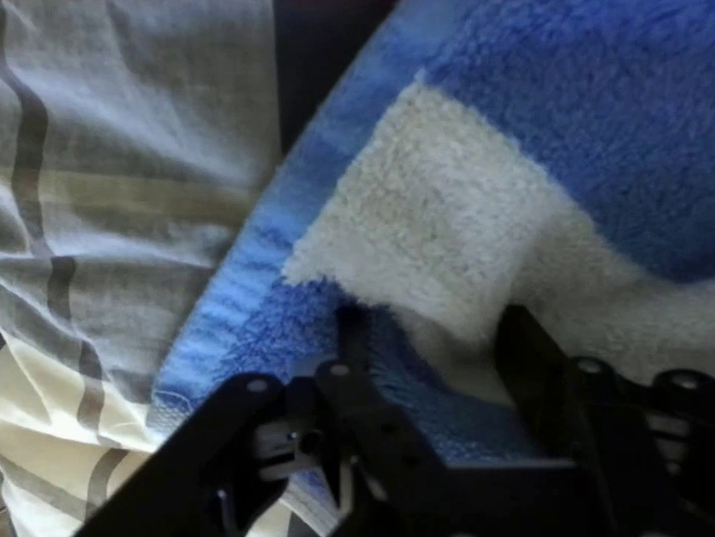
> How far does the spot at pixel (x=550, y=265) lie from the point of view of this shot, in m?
0.148 m
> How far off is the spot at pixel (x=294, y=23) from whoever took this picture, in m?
0.118 m
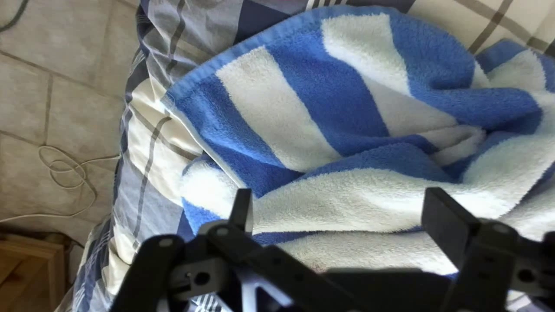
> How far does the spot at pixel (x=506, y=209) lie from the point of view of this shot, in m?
0.243 m
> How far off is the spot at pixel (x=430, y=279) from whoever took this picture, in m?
0.093 m
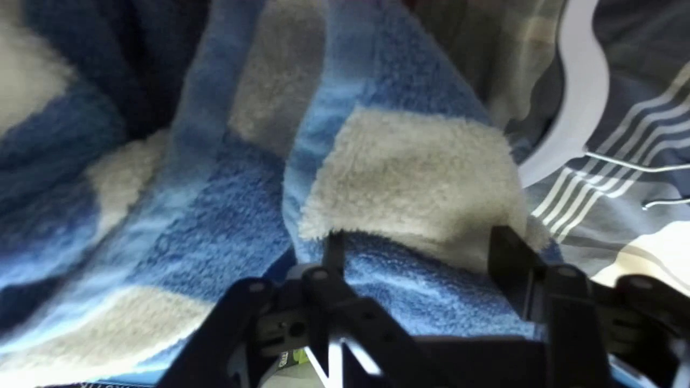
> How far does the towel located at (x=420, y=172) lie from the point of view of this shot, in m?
0.142 m
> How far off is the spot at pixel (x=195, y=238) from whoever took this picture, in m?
0.135 m
